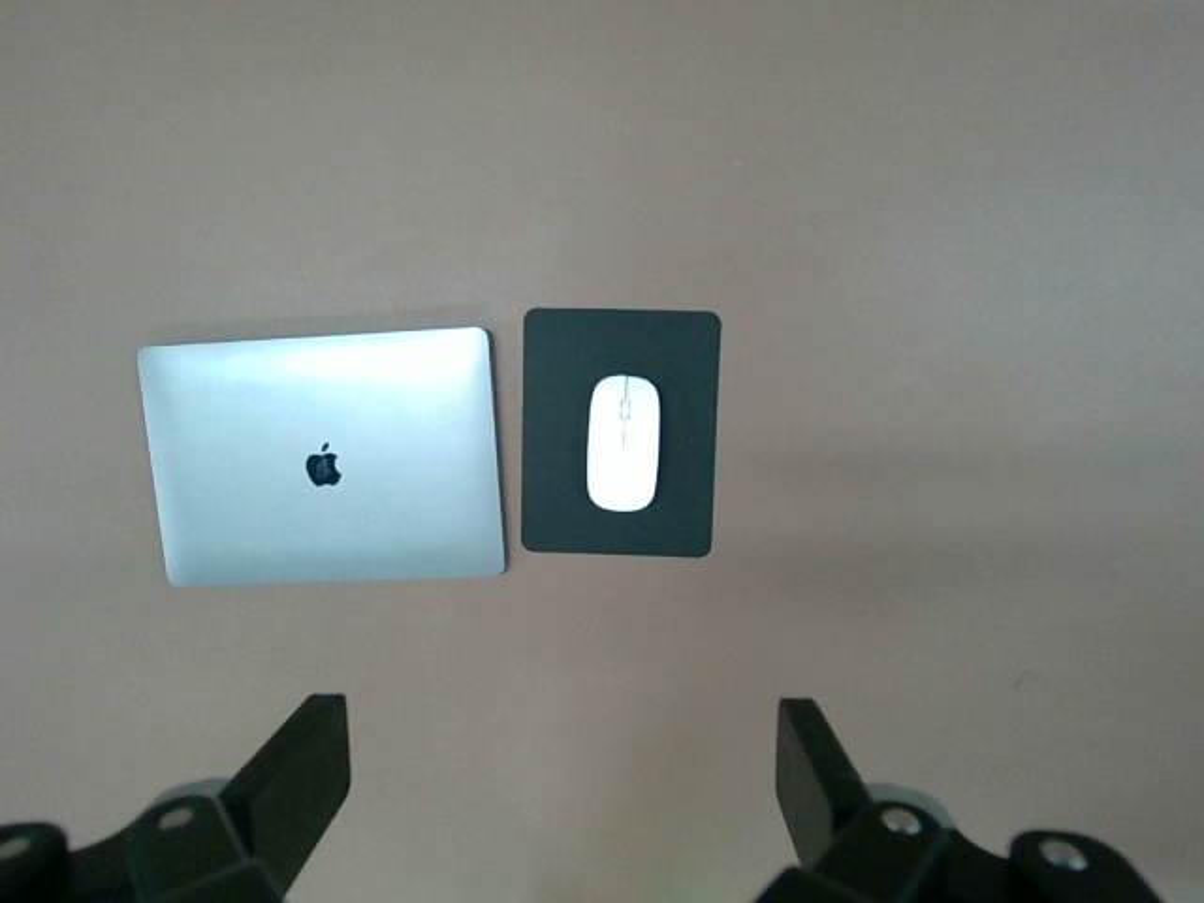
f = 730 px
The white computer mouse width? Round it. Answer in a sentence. The estimated width of the white computer mouse is 6 centimetres.
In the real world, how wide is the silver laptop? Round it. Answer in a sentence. In reality, the silver laptop is 21 centimetres wide.
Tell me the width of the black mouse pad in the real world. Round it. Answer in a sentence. The black mouse pad measures 16 centimetres across.
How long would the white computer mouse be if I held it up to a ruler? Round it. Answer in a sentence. The object referred to as the white computer mouse is roughly 11 centimetres long.
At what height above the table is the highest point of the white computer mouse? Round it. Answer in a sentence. Measured up from the table, the highest point of the white computer mouse is at 2 centimetres.
